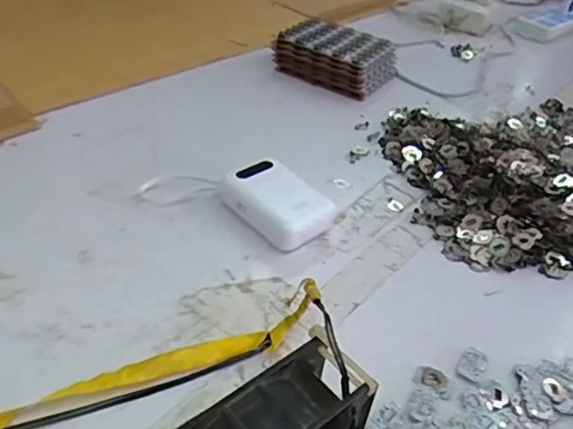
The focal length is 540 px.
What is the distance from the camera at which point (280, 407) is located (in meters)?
0.25

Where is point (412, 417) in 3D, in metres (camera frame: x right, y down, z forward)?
(0.088, 0.141, 0.372)

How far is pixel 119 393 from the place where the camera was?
0.36 m

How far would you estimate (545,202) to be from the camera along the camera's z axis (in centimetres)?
54.8

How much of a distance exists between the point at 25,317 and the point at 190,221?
16.5cm

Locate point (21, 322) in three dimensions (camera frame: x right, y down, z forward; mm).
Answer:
(-207, 84, 417)

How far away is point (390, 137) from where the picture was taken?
2.172 ft

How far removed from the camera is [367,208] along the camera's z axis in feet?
1.84

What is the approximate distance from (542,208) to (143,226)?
0.40 metres

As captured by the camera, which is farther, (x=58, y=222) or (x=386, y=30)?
(x=386, y=30)

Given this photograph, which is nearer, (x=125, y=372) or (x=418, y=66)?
(x=125, y=372)

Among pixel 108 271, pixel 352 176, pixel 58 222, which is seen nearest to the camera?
pixel 108 271

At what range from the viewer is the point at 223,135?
65.6 centimetres

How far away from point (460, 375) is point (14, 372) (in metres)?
0.33

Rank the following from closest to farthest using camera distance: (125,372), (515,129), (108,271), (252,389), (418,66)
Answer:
(252,389) < (125,372) < (108,271) < (515,129) < (418,66)

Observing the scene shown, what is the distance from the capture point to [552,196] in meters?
0.55

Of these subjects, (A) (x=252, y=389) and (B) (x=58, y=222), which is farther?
(B) (x=58, y=222)

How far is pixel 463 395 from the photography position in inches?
15.42

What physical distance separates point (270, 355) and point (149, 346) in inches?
3.65

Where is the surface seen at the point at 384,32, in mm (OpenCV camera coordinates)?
(187, -349, 1024)

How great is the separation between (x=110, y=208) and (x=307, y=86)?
369 millimetres

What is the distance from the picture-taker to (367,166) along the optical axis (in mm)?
625

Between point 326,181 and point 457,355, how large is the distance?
24.9 cm
